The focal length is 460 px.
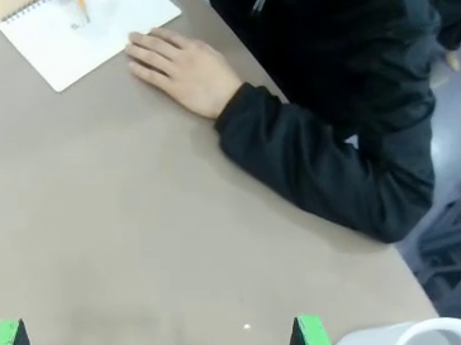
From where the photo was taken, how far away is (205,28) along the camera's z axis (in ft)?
2.022

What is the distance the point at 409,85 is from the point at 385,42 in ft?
0.187

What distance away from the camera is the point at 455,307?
1.119m

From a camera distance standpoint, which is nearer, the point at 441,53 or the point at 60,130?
the point at 60,130

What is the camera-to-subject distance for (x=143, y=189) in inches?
20.03

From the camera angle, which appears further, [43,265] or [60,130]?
[60,130]

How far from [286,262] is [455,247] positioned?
1187 mm

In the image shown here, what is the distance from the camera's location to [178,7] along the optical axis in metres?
0.620

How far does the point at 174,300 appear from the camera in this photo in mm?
471

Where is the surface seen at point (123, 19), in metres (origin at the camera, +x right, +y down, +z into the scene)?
(-0.141, -0.209, 0.588)

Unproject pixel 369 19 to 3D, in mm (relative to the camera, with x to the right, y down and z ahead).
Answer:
(163, -182, 507)

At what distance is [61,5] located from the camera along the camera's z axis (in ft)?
1.884

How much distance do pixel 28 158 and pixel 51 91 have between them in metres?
0.091

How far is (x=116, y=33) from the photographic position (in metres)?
0.577

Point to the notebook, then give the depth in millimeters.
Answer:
(69, 15), 571 millimeters

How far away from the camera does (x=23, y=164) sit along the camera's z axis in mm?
484

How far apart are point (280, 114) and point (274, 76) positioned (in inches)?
8.52
